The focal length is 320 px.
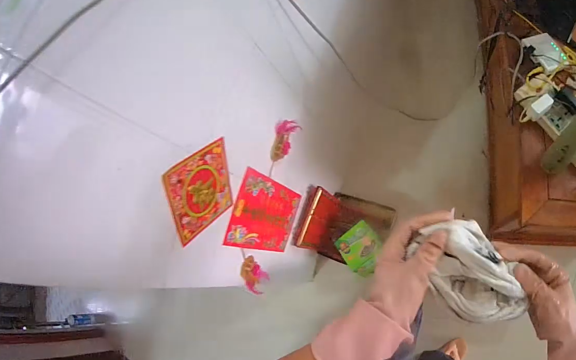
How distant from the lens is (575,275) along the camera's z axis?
30.84 inches

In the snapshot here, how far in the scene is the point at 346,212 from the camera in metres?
1.21

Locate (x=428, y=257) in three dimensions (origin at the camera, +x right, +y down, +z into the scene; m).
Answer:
(0.140, 0.078, 0.291)

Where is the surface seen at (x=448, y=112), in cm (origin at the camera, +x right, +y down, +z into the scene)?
(64.4, -30.0, 117.4)

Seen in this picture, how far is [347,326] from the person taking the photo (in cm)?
28.8

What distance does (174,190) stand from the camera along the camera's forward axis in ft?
1.76

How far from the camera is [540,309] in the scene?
0.24 meters

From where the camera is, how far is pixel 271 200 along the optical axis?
83.5 centimetres

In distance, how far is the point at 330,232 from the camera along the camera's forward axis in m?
1.13

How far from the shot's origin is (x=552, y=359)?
0.732 feet

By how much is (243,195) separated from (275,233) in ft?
0.70

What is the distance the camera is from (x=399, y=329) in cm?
27.5

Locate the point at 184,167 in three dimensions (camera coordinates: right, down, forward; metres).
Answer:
(-0.187, -0.025, 0.548)
